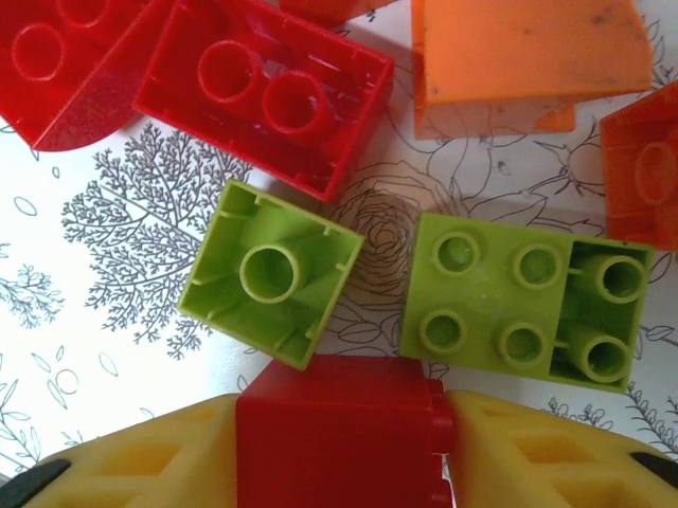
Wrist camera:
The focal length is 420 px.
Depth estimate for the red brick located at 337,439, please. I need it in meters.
About 0.078 m from the camera.
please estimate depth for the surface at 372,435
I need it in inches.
About 3.0 in.
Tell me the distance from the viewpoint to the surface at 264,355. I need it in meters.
Depth: 0.112 m.
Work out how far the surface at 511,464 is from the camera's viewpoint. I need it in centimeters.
That's 6.0 cm.
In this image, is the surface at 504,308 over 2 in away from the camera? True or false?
True.
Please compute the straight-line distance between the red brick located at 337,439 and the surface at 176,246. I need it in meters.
Roughly 0.068 m in a straight line.
